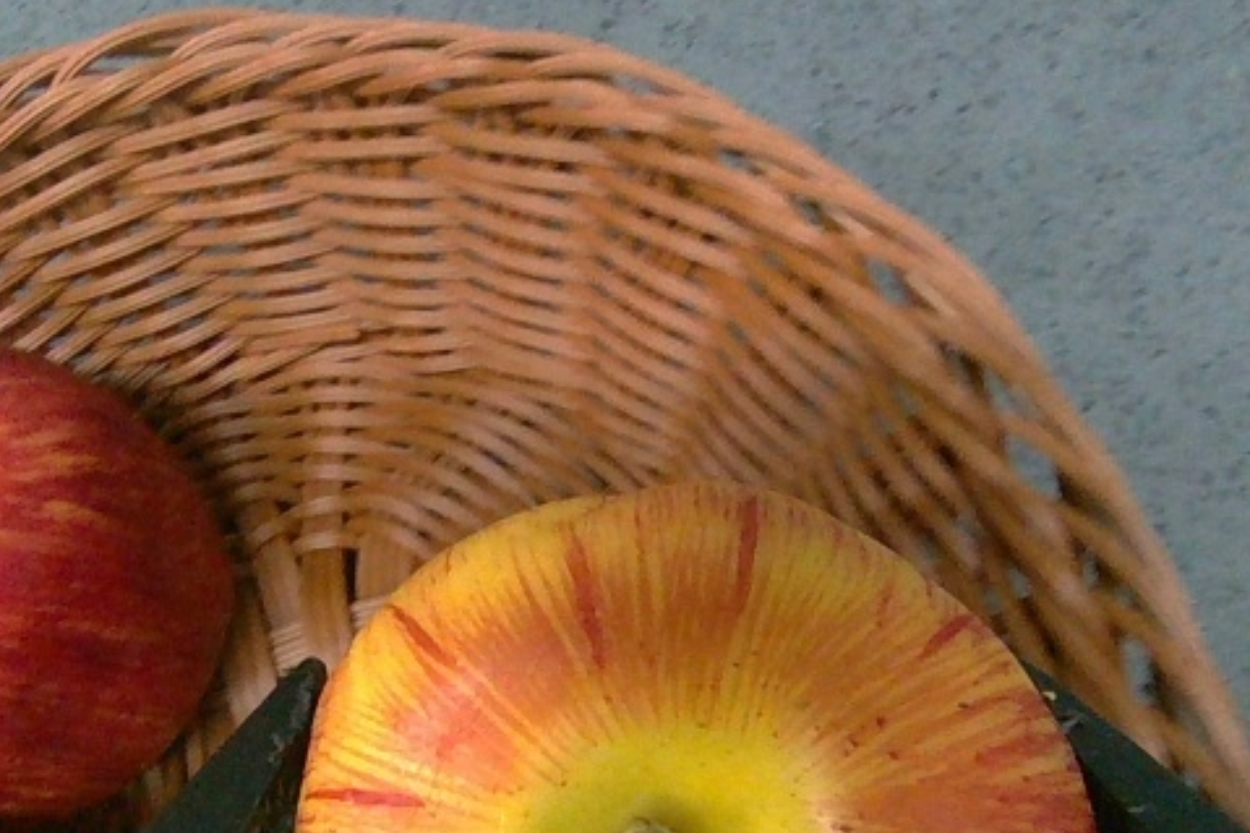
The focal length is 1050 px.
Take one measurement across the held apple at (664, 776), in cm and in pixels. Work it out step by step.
Actual size ≈ 5.7 cm
Endpoints: (304, 776), (1081, 776)
Size in the image = 1081 - 304 = 777 px
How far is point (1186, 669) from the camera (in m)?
0.118
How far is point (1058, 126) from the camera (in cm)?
22.4
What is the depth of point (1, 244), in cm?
17.4
